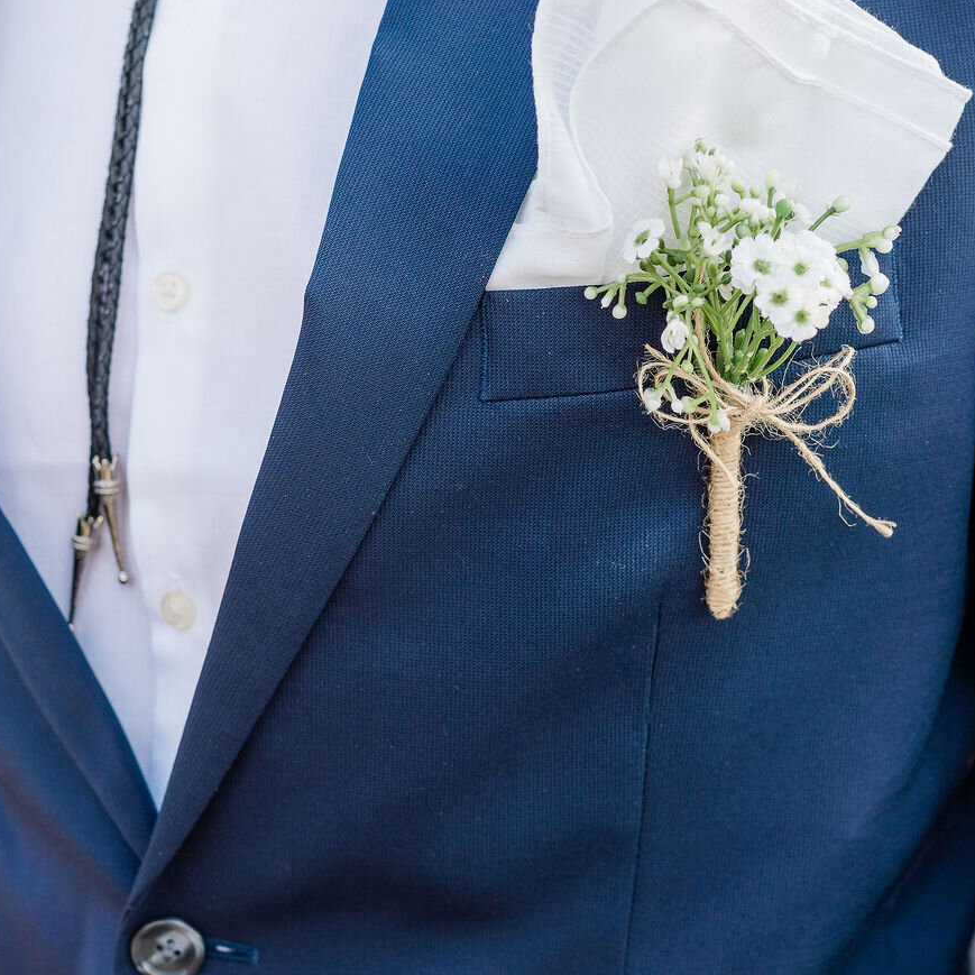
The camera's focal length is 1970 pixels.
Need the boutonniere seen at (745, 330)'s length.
About 124 mm.
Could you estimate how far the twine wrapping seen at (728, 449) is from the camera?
Looks like 537 mm.
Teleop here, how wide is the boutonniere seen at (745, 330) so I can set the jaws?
Approximately 76 mm.
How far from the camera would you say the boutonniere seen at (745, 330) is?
Approximately 535 mm.
